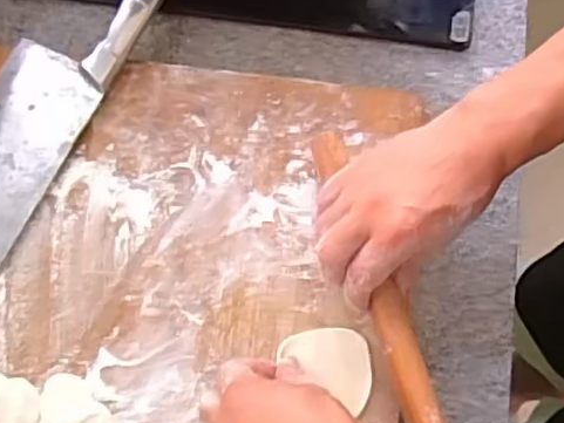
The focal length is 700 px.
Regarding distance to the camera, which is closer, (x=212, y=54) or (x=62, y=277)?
(x=62, y=277)

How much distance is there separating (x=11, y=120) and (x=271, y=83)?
8.37 inches

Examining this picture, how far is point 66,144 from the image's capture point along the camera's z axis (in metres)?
0.55

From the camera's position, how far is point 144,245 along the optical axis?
1.773ft

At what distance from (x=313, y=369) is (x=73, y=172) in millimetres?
243

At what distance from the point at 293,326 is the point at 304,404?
0.351 feet

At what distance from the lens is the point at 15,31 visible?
24.40 inches

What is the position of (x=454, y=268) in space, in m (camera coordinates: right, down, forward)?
(0.138, 0.046, 0.563)

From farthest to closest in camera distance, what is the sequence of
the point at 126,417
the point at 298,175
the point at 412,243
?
the point at 298,175 > the point at 126,417 > the point at 412,243

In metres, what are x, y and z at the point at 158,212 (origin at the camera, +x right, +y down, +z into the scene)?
(-0.097, 0.001, 0.548)

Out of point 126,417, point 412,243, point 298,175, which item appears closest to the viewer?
point 412,243

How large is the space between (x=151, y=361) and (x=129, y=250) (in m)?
0.09

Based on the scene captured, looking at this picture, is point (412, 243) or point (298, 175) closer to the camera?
point (412, 243)

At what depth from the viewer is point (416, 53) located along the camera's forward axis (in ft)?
2.01

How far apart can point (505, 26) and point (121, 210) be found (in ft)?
1.20

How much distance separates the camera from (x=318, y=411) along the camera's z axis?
41.9 cm

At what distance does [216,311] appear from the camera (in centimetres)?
52.9

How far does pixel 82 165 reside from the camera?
557 mm

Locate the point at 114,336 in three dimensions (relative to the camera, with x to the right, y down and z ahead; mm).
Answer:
(-126, 94, 521)

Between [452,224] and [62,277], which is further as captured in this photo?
[62,277]

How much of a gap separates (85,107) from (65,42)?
0.299 ft

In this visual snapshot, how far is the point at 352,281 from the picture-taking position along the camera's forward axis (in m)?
0.48

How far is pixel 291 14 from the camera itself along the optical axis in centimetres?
61.7
